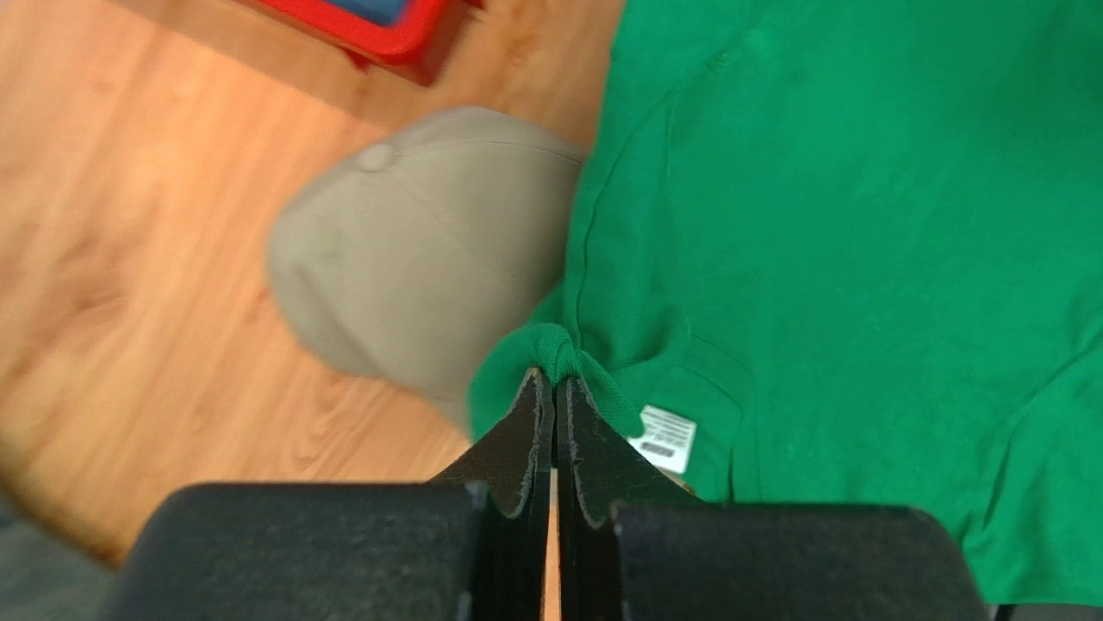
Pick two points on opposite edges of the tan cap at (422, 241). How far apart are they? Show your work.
Actual span: about 17.7 cm
Edges: (343, 370), (501, 114)
Span in pixels = sqrt((501 - 343)^2 + (370 - 114)^2) = 301 px
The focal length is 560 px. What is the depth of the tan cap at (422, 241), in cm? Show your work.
Distance = focal length * actual span / span in pixels = 560 * 17.7 / 301 = 32.9 cm
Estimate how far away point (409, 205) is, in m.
0.306
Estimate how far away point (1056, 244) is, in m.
0.300
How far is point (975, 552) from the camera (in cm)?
30.7
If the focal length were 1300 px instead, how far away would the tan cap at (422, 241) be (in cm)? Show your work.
Distance = focal length * actual span / span in pixels = 1300 * 17.7 / 301 = 76.4 cm
